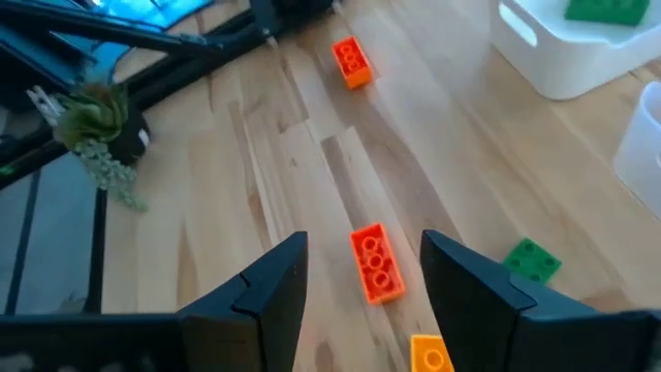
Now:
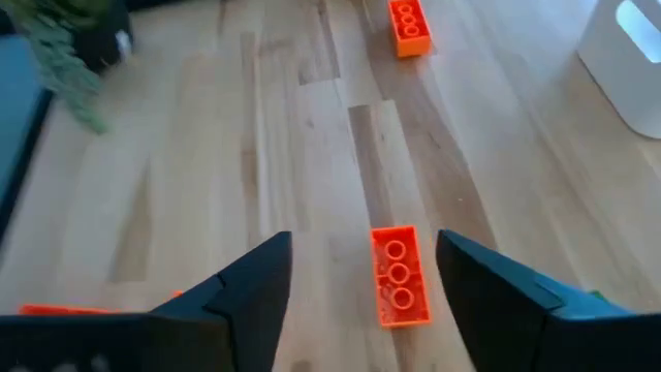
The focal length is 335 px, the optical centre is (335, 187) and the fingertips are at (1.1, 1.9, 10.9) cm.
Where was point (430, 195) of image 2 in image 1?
[394, 196]
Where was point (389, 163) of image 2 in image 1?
[359, 178]
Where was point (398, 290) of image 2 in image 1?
[377, 274]
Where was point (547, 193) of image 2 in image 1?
[484, 167]
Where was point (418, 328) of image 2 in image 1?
[401, 298]
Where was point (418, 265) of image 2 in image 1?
[388, 251]
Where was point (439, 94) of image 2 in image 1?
[387, 110]
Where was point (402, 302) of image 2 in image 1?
[381, 281]
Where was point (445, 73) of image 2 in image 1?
[389, 91]
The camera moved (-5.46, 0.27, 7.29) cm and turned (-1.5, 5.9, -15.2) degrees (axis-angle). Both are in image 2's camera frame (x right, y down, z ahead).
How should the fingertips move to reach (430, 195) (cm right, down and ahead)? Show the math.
Same point in image 1: (394, 196)
Lens distortion: small
With the camera's turn undone = (394, 196) rotated by (1.5, -5.9, 15.2) degrees = (356, 198)
Parallax in x = 356 − 430 = -74 px
Pixels from centre = 356 − 335 = 21 px
Depth = (focal length × move right − pixels from centre × move ahead) ÷ parallax = (335 × (-5.46) − 21 × 7.29) ÷ (-74) = (-1829.1 − 153.09) ÷ (-74) = -1982.19 ÷ (-74) = 26.8 cm
Right of the camera = (x − centre x) × depth ÷ focal length = (430 − 335) × 26.8 ÷ 335 = 7.6 cm
Down from the camera = (y − centre y) × depth ÷ focal length = (195 − 187) × 26.8 ÷ 335 = 0.6 cm
From the fingertips = (right, down, depth) − fingertips = (7.6, 0.6, 26.8) − (1.1, 1.9, 10.9) = (6.5, -1.3, 15.9) cm
Would the fingertips close on that exact spot? no
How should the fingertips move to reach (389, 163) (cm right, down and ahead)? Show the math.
Same point in image 1: (359, 178)
Lens distortion: small
With the camera's turn undone = (359, 178) rotated by (1.5, -5.9, 15.2) degrees = (328, 171)
Parallax in x = 328 − 389 = -61 px
Pixels from centre = 328 − 335 = -7 px
Depth = (focal length × move right − pixels from centre × move ahead) ÷ parallax = (335 × (-5.46) − (-7) × 7.29) ÷ (-61) = (-1829.1 − (-51.03)) ÷ (-61) = -1778.07 ÷ (-61) = 29.1 cm
Right of the camera = (x − centre x) × depth ÷ focal length = (389 − 335) × 29.1 ÷ 335 = 4.7 cm
Down from the camera = (y − centre y) × depth ÷ focal length = (163 − 187) × 29.1 ÷ 335 = -2.1 cm
From the fingertips = (right, down, depth) − fingertips = (4.7, -2.1, 29.1) − (1.1, 1.9, 10.9) = (3.6, -4.0, 18.2) cm
Would the fingertips close on that exact spot? no
